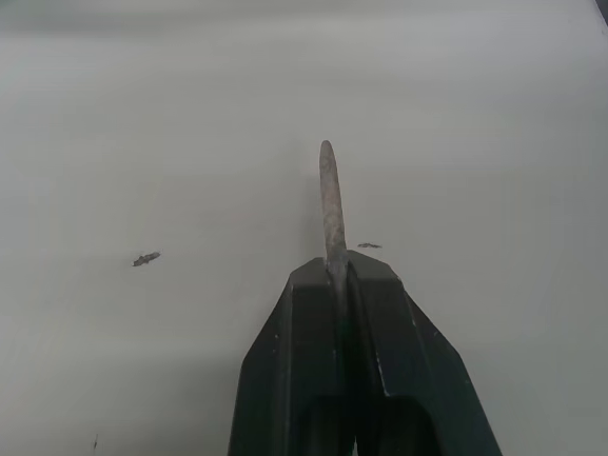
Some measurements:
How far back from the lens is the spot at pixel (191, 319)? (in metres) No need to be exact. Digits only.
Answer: 0.11
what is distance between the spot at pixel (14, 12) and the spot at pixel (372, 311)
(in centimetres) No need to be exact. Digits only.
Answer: 22
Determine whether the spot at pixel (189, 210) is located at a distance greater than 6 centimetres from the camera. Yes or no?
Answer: Yes.
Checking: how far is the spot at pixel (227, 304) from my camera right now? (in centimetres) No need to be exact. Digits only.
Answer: 11
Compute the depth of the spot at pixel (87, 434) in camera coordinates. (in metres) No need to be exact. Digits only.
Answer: 0.10
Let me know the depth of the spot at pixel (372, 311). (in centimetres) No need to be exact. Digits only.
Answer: 7
